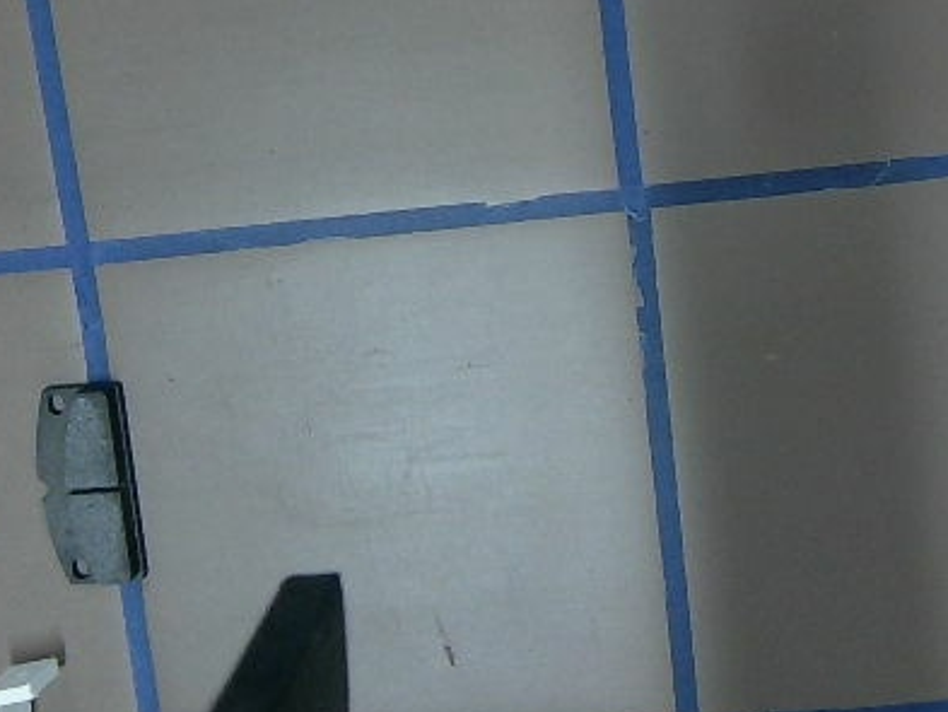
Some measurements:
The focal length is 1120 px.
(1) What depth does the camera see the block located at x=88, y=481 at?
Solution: It's about 19.0 in away.
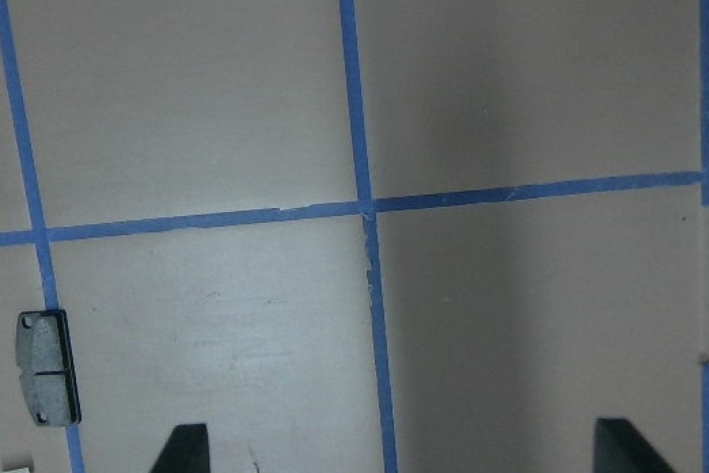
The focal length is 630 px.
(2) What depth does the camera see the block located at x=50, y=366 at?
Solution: It's about 18.2 in away.
